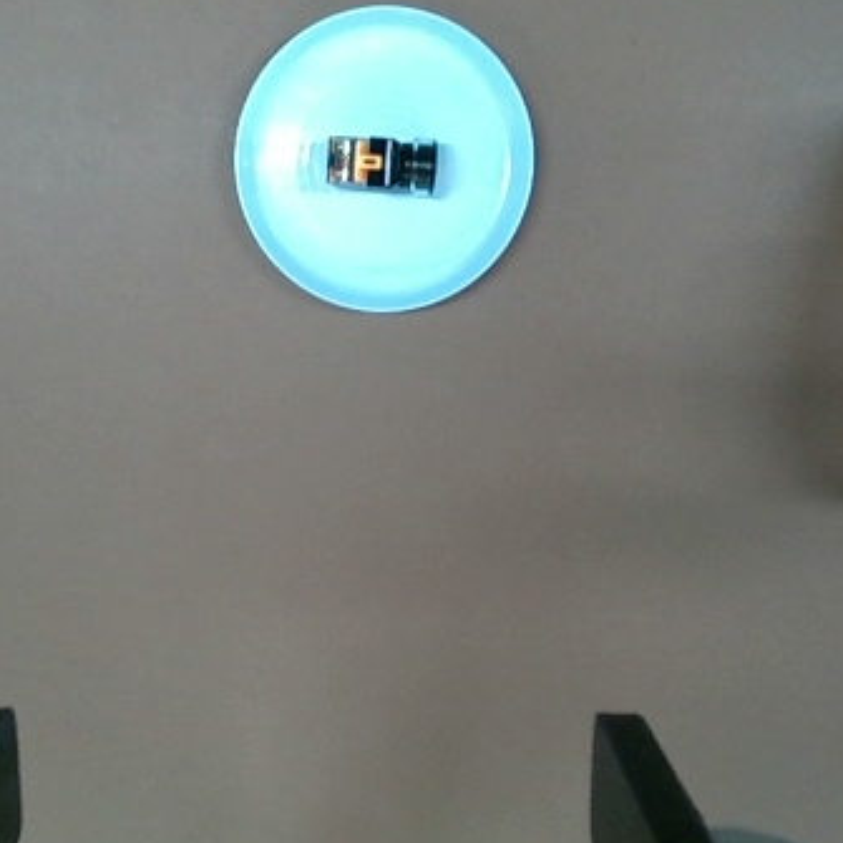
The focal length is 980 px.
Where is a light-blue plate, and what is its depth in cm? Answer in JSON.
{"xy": [378, 71], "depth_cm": 60.5}
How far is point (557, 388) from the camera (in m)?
0.642
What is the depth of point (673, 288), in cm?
62.8
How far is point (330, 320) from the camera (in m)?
0.641
